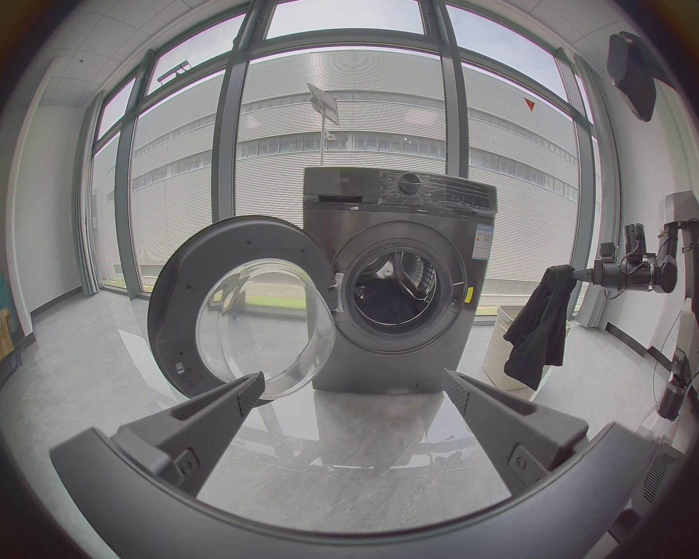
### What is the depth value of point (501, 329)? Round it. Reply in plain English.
0.72 m, roughly.

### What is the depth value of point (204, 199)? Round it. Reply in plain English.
1.05 m, roughly.

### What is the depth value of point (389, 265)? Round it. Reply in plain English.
0.82 m, roughly.

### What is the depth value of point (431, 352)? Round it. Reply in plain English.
0.64 m, roughly.

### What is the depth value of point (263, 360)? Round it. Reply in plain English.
0.39 m, roughly.

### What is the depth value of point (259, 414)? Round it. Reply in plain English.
0.59 m, roughly.

